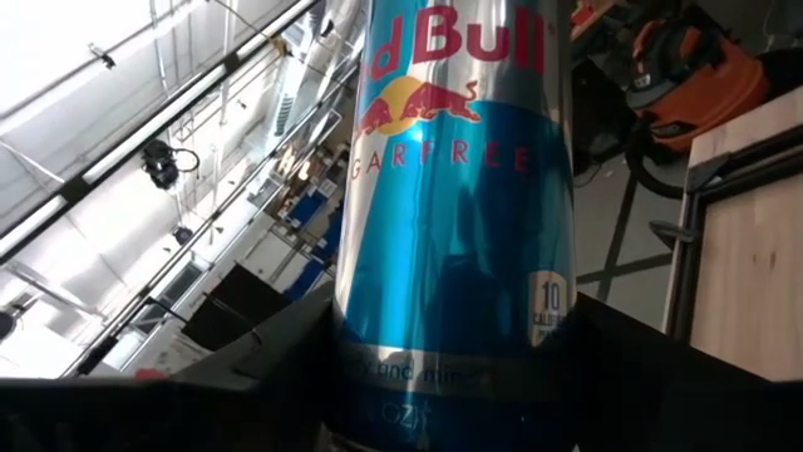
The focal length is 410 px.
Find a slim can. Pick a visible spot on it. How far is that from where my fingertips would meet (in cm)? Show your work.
Where the fingertips would meet: at (441, 301), depth ≈ 11.0 cm
Slim can: at (456, 289), depth ≈ 7.0 cm
Ahead = object depth - fingertip depth = 7.0 - 11.0 = -4.0 cm
Right of the fingertips ≈ -0.1 cm
Down from the fingertips ≈ -0.9 cm
Straight-line distance = sqrt(ahead^2 + right^2 + down^2) = sqrt((-4.0)^2 + (-0.1)^2 + (-0.9)^2) = 4.1 cm
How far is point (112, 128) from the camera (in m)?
3.457
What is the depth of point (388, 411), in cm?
6.8
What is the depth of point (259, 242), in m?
5.041
